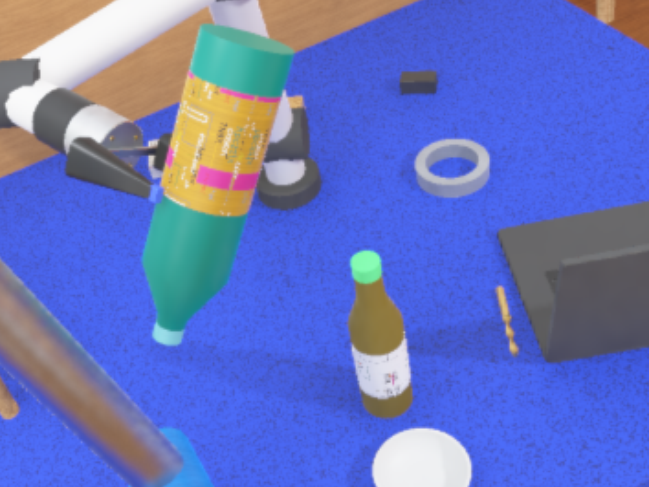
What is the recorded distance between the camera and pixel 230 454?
1.087 meters

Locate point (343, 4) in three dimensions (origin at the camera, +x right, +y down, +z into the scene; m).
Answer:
(0.033, -0.428, 1.683)

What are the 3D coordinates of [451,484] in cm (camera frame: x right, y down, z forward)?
(13.6, 25.9, 101.7)

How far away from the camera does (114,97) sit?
157.1 centimetres

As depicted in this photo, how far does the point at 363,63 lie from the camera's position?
1635 millimetres

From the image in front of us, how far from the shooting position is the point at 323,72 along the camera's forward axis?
1.634m

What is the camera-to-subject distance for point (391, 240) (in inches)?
51.48

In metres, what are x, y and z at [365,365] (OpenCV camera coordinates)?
(0.045, 0.134, 1.034)

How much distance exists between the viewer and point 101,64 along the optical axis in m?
1.026

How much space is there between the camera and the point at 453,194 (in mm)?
1350

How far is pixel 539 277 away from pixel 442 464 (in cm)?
29.6

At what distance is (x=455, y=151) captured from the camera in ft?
4.619

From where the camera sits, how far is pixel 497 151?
1413mm
